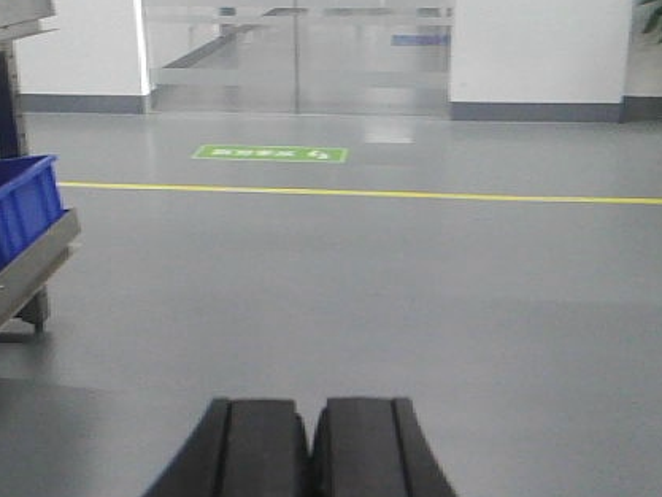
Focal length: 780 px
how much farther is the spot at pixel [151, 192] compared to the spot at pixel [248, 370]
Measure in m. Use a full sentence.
The offset in depth of the spot at pixel [151, 192] relative to the spot at pixel [248, 370] is 1.34 metres.
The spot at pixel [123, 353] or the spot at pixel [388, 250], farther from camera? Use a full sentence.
From the camera's viewpoint, the farther of the spot at pixel [123, 353] and the spot at pixel [388, 250] is the spot at pixel [388, 250].
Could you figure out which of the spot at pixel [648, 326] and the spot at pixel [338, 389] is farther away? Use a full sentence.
Of the two, the spot at pixel [648, 326] and the spot at pixel [338, 389], the farther is the spot at pixel [648, 326].
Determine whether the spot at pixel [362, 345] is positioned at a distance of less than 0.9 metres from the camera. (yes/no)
No.
